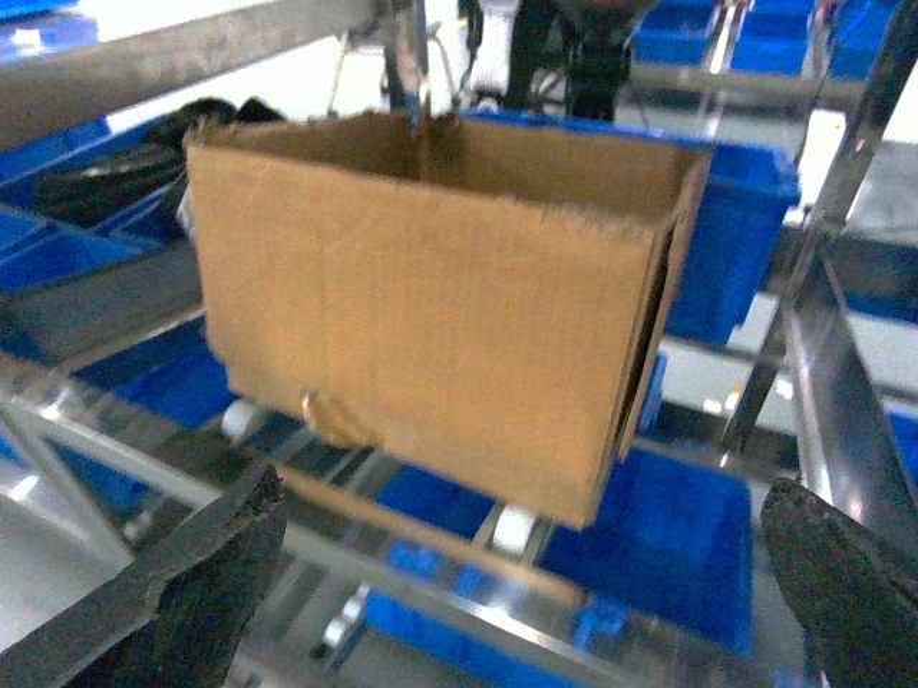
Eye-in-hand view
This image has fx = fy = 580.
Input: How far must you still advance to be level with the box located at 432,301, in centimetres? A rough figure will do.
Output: around 22 cm
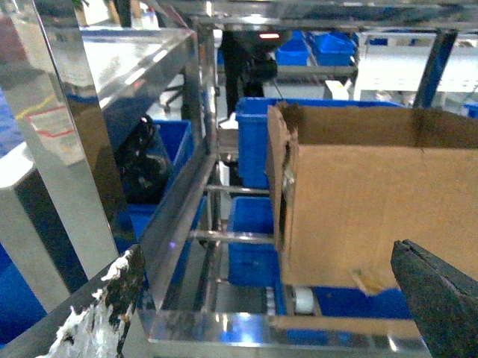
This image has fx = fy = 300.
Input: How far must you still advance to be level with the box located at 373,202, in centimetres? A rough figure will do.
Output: around 20 cm
